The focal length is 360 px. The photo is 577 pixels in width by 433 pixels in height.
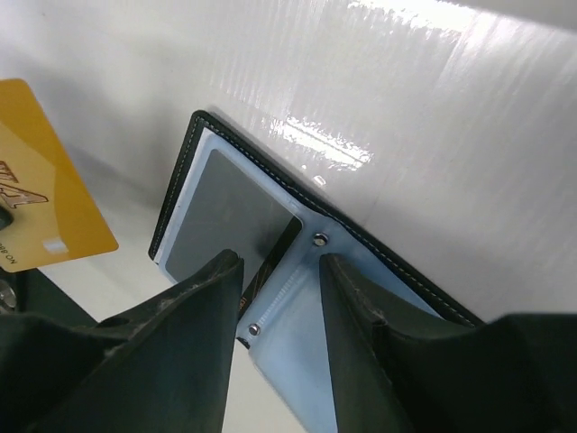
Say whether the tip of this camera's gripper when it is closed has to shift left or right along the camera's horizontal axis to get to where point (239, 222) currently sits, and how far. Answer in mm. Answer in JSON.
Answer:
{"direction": "left", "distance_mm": 20}

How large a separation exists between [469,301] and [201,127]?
137 mm

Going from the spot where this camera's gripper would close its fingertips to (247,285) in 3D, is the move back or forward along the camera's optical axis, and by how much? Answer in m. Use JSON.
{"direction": "forward", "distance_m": 0.027}

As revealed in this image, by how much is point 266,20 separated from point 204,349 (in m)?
0.124

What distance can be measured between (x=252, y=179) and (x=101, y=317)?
0.211 m

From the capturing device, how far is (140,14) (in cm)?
17.0

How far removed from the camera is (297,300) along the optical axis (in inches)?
6.47

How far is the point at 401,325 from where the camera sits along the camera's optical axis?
0.233 feet

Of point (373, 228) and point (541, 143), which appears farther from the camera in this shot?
point (373, 228)

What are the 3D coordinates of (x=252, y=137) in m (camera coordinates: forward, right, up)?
(0.160, -0.015, 0.034)

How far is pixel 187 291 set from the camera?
0.094 metres

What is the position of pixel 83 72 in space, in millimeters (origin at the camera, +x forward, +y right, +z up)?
(202, -117, 81)

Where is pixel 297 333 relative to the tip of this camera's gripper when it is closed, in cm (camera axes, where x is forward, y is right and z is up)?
(2.1, 0.8, -3.9)

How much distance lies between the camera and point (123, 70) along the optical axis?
187 mm

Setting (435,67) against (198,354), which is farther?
(435,67)

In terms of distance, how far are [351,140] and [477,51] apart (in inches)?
1.97

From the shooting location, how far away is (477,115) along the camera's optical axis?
116mm

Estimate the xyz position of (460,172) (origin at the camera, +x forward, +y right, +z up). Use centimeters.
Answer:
(12.4, 6.1, 1.4)

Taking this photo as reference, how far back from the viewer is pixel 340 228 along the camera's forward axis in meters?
0.145

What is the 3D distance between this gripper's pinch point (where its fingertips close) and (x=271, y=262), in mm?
16

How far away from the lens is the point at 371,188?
14.1 centimetres

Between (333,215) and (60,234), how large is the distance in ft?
0.408

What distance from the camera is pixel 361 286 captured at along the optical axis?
0.324 ft

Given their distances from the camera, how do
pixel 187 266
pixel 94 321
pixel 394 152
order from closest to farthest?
pixel 394 152, pixel 187 266, pixel 94 321

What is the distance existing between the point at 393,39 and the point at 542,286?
0.328 feet

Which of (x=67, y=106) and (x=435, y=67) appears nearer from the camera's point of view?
(x=435, y=67)

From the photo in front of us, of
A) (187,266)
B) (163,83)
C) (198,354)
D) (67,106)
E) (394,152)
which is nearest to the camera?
(198,354)
